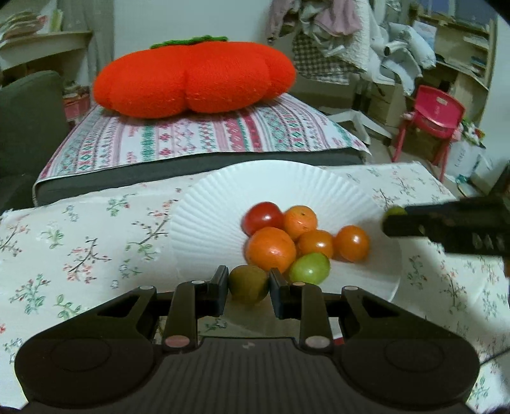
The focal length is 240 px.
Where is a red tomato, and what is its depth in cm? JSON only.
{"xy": [261, 217], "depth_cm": 21.5}
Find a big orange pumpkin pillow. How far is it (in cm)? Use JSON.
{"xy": [194, 80], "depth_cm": 26.2}
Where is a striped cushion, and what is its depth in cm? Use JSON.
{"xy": [198, 137], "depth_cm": 30.6}
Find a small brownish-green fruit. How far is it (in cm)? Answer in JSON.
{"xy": [249, 283], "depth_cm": 13.8}
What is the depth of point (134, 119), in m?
0.326
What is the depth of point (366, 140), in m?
1.142
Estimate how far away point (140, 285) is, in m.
0.189
